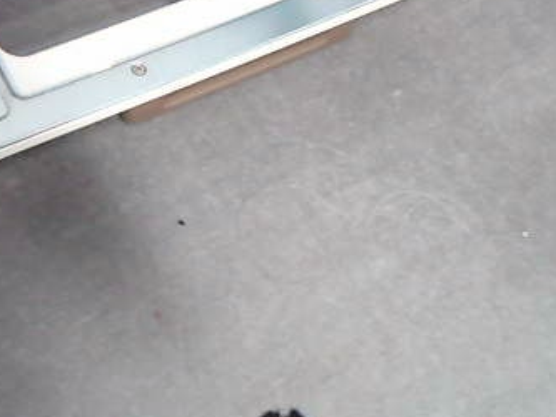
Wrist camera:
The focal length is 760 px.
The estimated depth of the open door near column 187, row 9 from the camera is 15.4 in.
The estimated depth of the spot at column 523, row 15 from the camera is 18.5 in.
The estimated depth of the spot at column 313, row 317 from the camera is 14.8 in.
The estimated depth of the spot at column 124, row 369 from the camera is 13.8 in.
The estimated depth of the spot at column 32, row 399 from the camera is 13.3 in.
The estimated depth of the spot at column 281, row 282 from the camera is 15.0 in.
